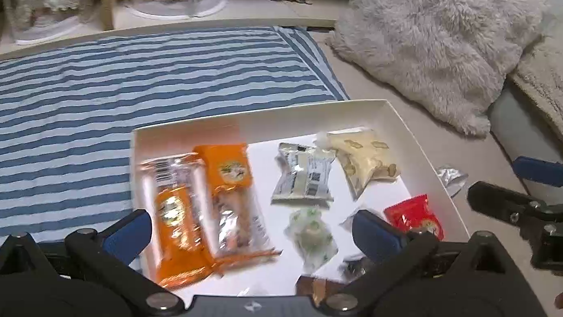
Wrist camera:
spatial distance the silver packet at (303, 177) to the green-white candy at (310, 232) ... 6.1 cm
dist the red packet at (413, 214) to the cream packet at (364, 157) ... 8.9 cm
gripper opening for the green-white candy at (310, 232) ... 4.0 cm
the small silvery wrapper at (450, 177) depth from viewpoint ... 38.1 cm
